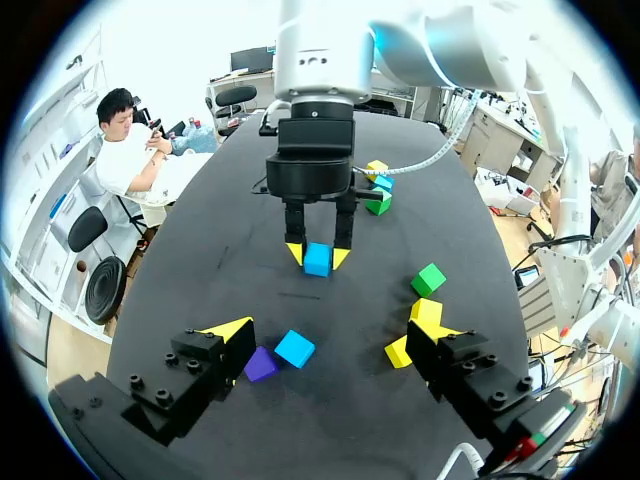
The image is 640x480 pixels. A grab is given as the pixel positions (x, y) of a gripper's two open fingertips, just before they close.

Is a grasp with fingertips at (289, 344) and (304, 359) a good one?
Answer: No

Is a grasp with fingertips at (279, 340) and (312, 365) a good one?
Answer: Yes

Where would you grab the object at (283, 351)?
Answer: [[278, 337], [317, 364]]

